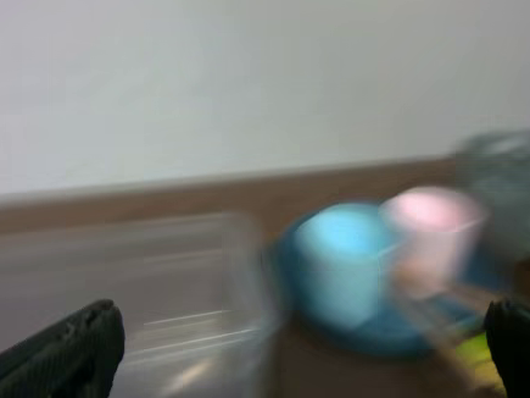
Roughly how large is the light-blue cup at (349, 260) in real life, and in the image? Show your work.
True size: about 10.5 cm
Edge pixels: (339, 204), (362, 324)
Size in the image = sqrt((362 - 339)^2 + (324 - 204)^2) = 122 px
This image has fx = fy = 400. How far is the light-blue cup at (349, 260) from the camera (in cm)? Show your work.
Depth = focal length * true size / size in the image = 400 * 10.5 / 122 = 34.4 cm
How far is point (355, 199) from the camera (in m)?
0.563
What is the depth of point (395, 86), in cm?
65.4
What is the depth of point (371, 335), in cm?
32.2
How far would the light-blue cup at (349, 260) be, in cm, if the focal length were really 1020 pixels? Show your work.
Depth = focal length * true size / size in the image = 1020 * 10.5 / 122 = 87.8 cm
